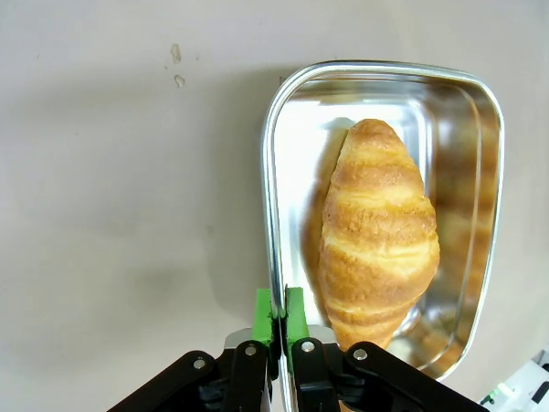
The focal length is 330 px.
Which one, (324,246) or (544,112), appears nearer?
(324,246)

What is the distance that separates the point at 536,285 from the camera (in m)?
0.33

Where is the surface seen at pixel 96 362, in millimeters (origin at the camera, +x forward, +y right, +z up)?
(163, -106, -93)

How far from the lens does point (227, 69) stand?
15.1cm

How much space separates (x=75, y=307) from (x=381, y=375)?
0.506 feet

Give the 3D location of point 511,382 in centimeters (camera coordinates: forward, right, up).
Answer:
(55.2, 55.3, -40.6)

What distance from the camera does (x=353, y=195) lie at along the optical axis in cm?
15.2

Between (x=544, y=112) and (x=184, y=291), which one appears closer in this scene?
(x=184, y=291)

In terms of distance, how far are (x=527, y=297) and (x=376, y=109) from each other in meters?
0.35

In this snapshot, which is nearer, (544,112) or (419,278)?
(419,278)

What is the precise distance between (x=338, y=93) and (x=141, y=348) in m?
0.18

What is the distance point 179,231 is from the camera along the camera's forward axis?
16.3 cm

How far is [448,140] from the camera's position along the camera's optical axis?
177 millimetres

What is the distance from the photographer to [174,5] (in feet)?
0.44

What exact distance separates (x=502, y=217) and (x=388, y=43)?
19.6cm

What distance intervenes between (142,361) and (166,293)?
5.0 cm

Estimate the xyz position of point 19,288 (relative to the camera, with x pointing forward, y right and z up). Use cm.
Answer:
(13.8, -13.8, -4.4)

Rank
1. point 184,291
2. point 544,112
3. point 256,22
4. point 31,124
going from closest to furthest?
1. point 31,124
2. point 256,22
3. point 184,291
4. point 544,112

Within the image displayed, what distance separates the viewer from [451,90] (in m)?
0.16

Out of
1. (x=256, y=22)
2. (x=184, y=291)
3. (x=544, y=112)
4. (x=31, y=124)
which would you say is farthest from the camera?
(x=544, y=112)

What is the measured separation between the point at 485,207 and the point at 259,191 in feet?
0.42

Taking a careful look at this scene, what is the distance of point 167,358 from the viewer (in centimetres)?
17.8

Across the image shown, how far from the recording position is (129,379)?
17.2cm
